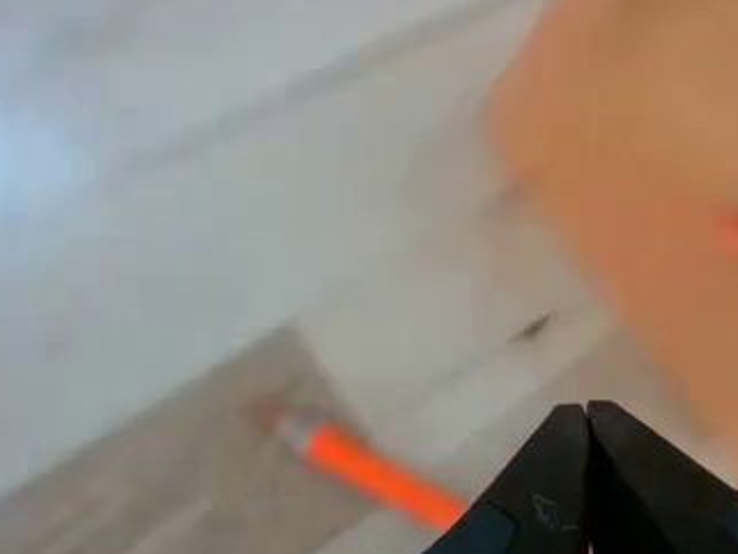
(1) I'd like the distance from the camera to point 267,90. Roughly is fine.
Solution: I'd estimate 171 millimeters.
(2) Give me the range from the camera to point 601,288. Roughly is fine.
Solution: Close to 187 millimeters.
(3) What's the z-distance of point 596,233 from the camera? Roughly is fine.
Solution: It's roughly 188 millimeters from the lens.
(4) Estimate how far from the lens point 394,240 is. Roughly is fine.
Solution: 175 millimeters from the camera.
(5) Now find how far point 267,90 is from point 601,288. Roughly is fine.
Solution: 94 millimeters
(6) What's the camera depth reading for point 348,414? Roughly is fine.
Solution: That's 169 millimeters.
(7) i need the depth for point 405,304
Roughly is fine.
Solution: Estimated at 174 millimeters.
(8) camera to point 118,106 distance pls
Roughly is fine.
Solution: Depth: 164 millimeters.
